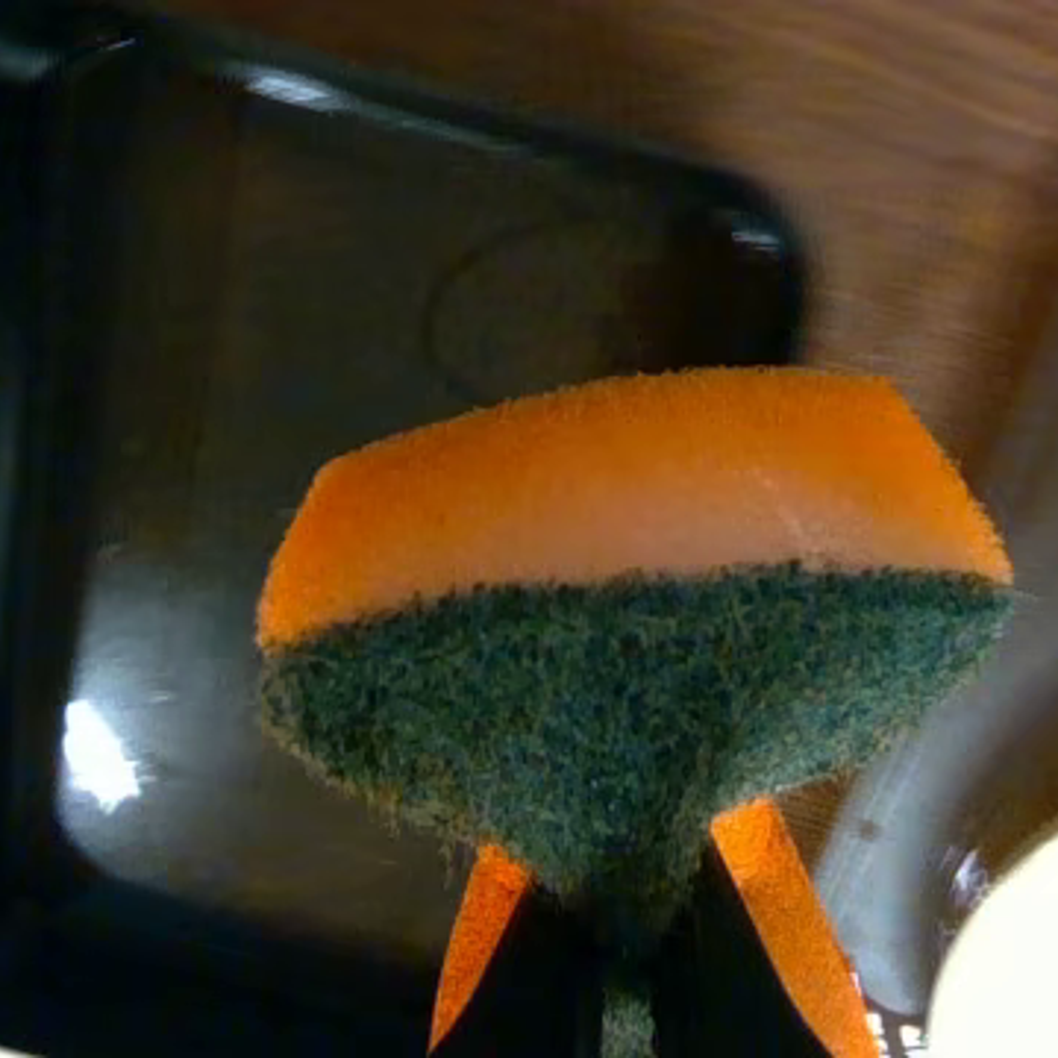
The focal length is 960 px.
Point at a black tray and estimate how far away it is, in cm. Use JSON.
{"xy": [257, 254], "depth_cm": 23.1}
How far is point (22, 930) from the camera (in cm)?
29.0
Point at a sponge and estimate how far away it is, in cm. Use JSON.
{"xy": [633, 589], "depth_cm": 6.1}
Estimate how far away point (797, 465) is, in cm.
6.6
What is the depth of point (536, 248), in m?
0.226
